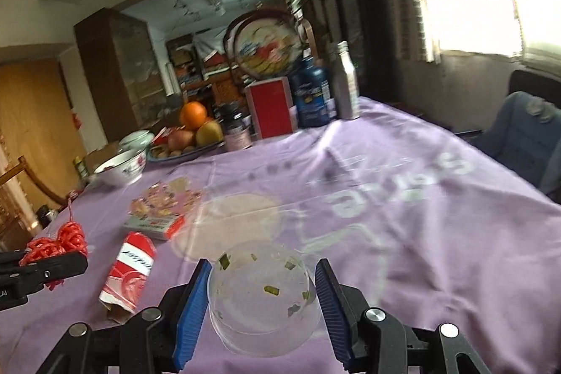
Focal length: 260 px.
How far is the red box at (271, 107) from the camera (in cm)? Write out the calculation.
Physical size ≈ 10.6 cm
Opposite edges: (250, 112), (292, 103)
Size in pixels = sqrt((292 - 250)^2 + (112 - 103)^2) = 43 px
Distance = focal length * physical size / size in pixels = 260 * 10.6 / 43 = 64.1 cm
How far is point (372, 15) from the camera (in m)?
1.333
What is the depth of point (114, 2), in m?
1.673
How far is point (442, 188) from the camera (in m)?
0.287
